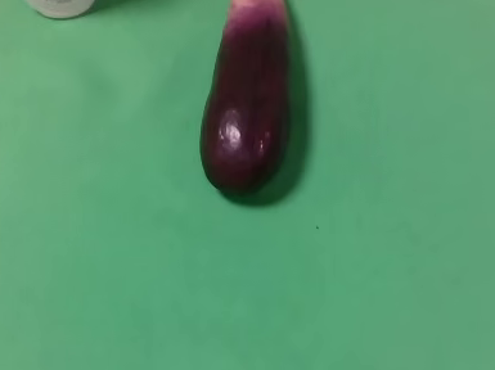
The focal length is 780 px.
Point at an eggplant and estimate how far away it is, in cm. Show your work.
Pixel: (246, 117)
Endpoints: (212, 80), (288, 80)
Apparent span = 288 - 212 = 76 px
Real span ≈ 3.8 cm
Depth = focal length · real span / apparent span = 780 · 3.8 / 76 = 39.0 cm
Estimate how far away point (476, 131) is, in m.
0.41
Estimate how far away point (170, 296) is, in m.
0.37
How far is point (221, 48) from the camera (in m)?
0.40
